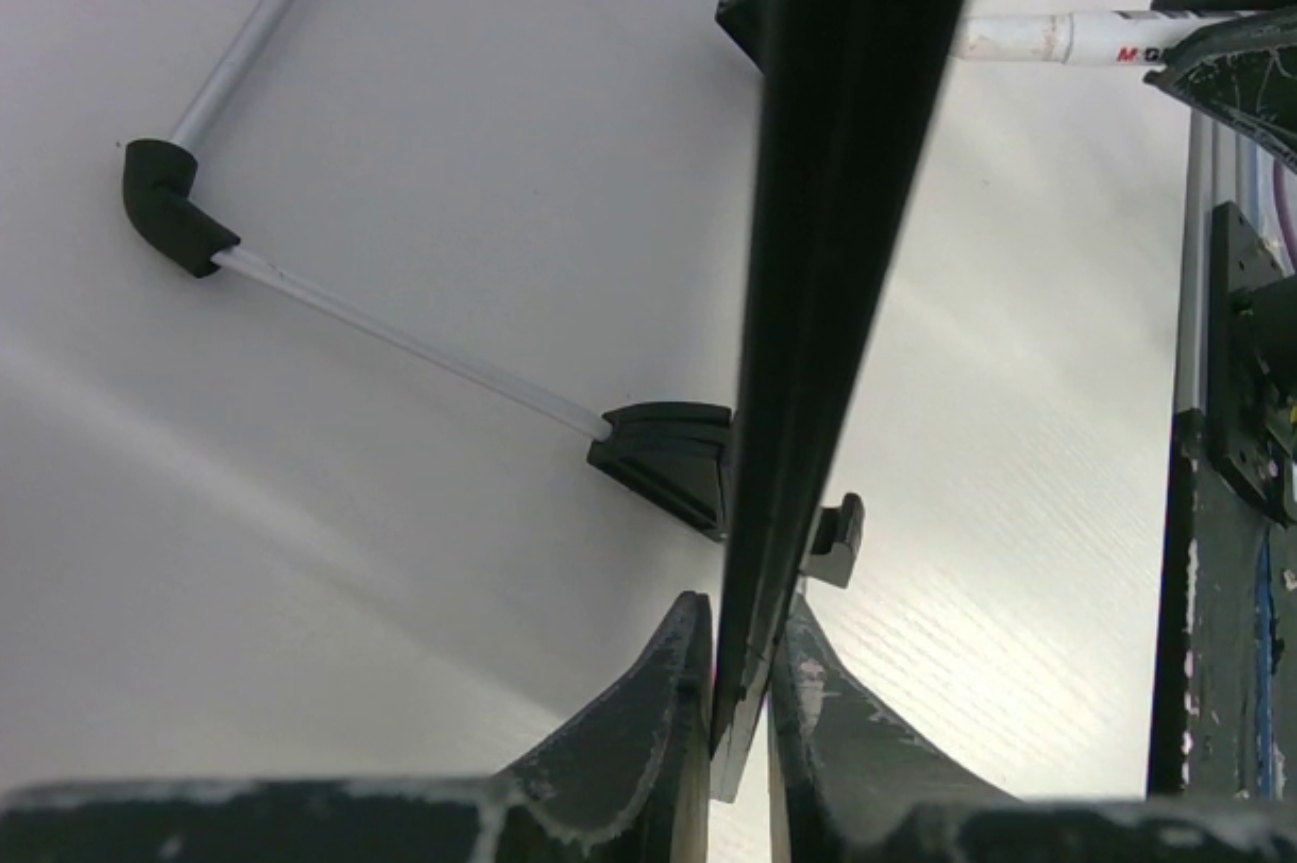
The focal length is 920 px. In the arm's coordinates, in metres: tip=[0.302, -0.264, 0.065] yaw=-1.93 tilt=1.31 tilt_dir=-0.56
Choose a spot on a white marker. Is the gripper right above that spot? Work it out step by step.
White marker: pixel (1089, 37)
Where the gripper would land: (576, 666)
Error right in the image ≈ 0.051 m
Error up in the image ≈ 0.113 m
Image right, in the arm's axes = (cos(yaw), sin(yaw)) = (cos(-1.93), sin(-1.93)) = (-0.352, -0.936)
Image up, in the arm's axes = (-sin(yaw), cos(yaw)) = (0.936, -0.352)
Move = error right * image right + error up * image up = 0.051 * (-0.352, -0.936) + 0.113 * (0.936, -0.352) = (0.088, -0.088) m
Target = tip + move = (0.302, -0.264) + (0.088, -0.088) = (0.390, -0.352) m
Distance to move = sqrt(0.088^2 + (-0.088)^2) = 0.124 m
Lined up (within 0.02 m)? 0.124 >= 0.02, so no
